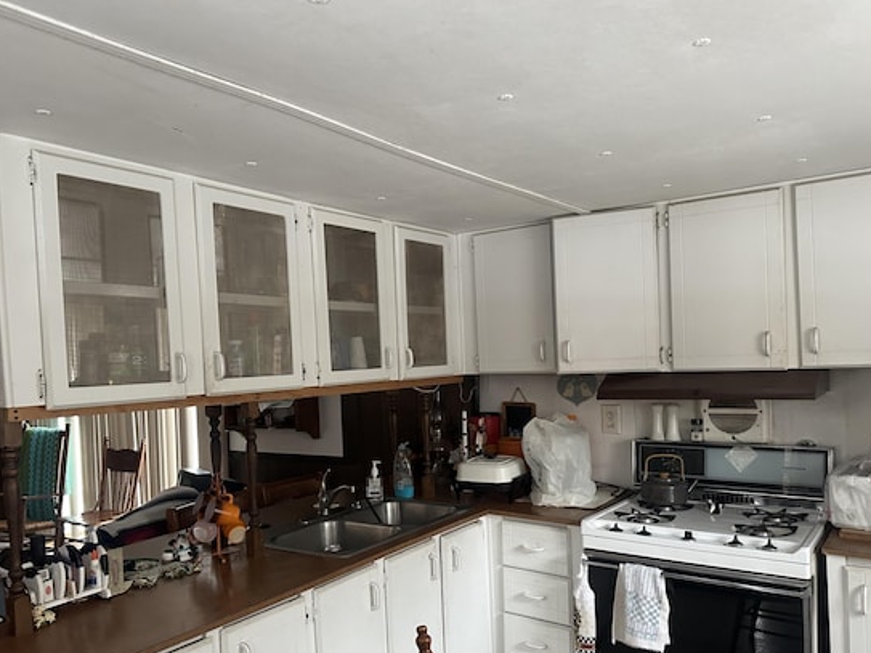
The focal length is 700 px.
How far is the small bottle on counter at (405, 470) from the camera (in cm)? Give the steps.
Edge pixels: (402, 442), (405, 499)
Actual size ≈ 27.5 cm
Apparent size = √((405 - 402)² + (499 - 442)²) = 57 px
Distance = focal length × actual size / apparent size = 700 × 27.5 / 57 = 337.7 cm
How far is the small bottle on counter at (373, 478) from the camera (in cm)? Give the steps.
Edge pixels: (374, 459), (374, 502)
Actual size ≈ 19.8 cm
Apparent size = 502 - 459 = 43 px
Distance = focal length × actual size / apparent size = 700 × 19.8 / 43 = 322.3 cm
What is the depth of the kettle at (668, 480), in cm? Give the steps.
Edge pixels: (665, 452), (665, 509)
Actual size ≈ 24.0 cm
Apparent size = 509 - 452 = 57 px
Distance = focal length × actual size / apparent size = 700 × 24.0 / 57 = 294.7 cm
